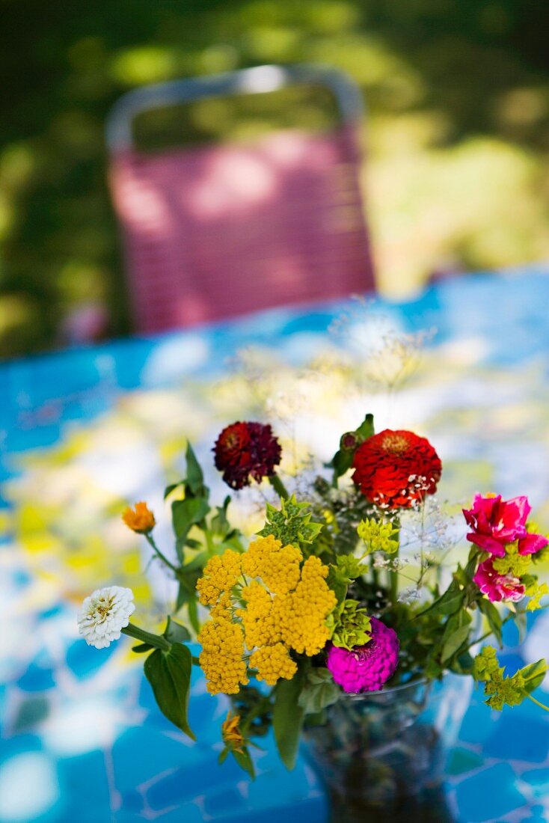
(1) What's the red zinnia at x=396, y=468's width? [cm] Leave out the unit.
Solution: 5.9
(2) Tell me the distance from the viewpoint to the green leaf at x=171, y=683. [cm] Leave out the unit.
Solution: 101.0
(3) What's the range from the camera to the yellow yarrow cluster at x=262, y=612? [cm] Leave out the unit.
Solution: 92.2
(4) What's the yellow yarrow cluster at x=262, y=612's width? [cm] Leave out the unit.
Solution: 8.8
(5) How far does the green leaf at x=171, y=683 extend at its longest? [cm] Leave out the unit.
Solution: 6.4
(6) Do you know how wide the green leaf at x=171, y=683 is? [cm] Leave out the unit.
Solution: 2.7
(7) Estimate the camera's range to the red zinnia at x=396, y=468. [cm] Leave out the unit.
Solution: 97.4
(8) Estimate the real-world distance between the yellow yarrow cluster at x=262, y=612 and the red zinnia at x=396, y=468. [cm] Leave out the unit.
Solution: 13.6
